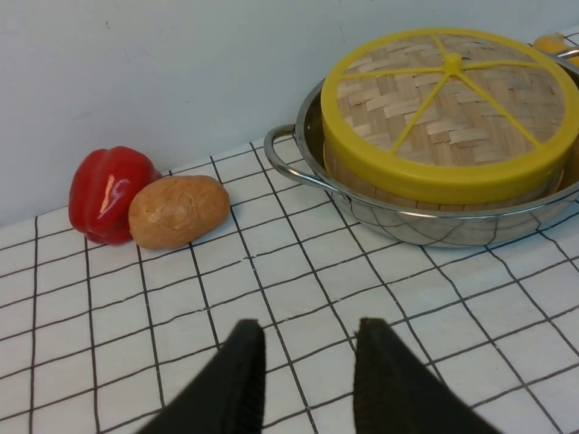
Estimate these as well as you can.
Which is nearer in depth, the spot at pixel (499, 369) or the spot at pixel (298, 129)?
The spot at pixel (499, 369).
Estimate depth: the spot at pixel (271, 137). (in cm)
~47.7 cm.
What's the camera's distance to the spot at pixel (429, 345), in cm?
~39.4 cm.
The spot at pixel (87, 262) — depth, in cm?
~50.4 cm.
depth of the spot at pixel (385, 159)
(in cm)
~42.8 cm.
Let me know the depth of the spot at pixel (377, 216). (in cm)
~44.3 cm.
